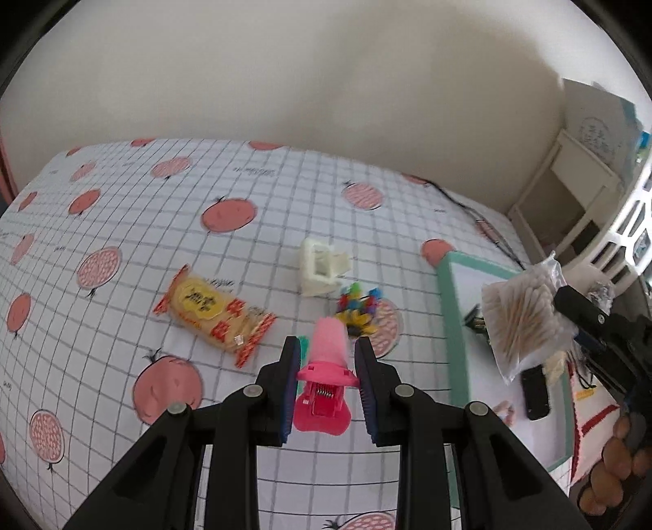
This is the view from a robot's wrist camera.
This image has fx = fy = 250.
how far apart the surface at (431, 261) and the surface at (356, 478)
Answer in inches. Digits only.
10.7
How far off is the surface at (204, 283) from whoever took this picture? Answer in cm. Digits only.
20.4
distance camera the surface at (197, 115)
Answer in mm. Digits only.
416
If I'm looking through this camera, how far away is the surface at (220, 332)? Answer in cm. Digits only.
18.5
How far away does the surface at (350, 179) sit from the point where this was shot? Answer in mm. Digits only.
387
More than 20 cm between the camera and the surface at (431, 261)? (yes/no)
yes
